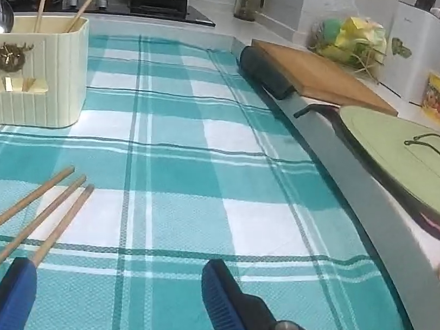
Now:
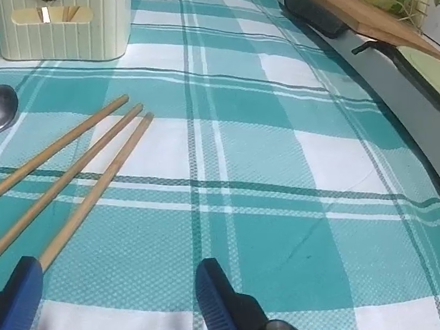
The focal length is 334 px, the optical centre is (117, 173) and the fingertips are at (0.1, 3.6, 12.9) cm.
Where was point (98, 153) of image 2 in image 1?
[43, 222]
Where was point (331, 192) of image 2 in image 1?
[249, 257]
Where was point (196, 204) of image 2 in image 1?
[121, 269]
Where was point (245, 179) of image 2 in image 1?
[168, 248]
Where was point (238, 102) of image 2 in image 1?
[174, 172]
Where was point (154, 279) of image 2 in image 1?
out of view
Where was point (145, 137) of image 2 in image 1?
[85, 208]
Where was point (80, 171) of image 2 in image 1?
[26, 238]
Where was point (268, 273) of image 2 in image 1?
[177, 329]
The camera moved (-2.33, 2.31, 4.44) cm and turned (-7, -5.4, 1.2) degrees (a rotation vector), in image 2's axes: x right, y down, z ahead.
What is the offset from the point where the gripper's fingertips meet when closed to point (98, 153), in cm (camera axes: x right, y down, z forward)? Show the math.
In image 1: (43, 222)
Lens distortion: small
With the camera's turn undone = (43, 222) rotated by (7, 5.4, -1.2) degrees = (77, 182)
Parallax in y = 182 − 153 = 29 px
Pixels from centre = 182 − 173 = 9 px
Depth = (focal length × move down − pixels from centre × move ahead) / parallax = (334 × 2.31 − 9 × 4.44) / 29 = (771.54 − 39.96) / 29 = 731.58 / 29 = 25.2 cm
Right of the camera = (x − centre x) × depth / focal length = (98 − 117) × 25.2 / 334 = -1.4 cm
Down from the camera = (y − centre y) × depth / focal length = (153 − 173) × 25.2 / 334 = -1.5 cm
From the fingertips = (right, down, depth) − fingertips = (-1.4, -1.5, 25.2) − (0.1, 3.6, 12.9) = (-1.5, -5.1, 12.3) cm
Between the fingers? no
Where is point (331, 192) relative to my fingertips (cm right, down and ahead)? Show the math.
In image 1: (249, 257)
Lens distortion: too large to triangulate
Depth ≈ 21.7 cm
Right of the camera ≈ 16.3 cm
Down from the camera ≈ 1.4 cm
From the fingertips = (right, down, depth) − fingertips = (16.3, 1.4, 21.7) − (0.1, 3.6, 12.9) = (16.2, -2.2, 8.8) cm
Between the fingers? no
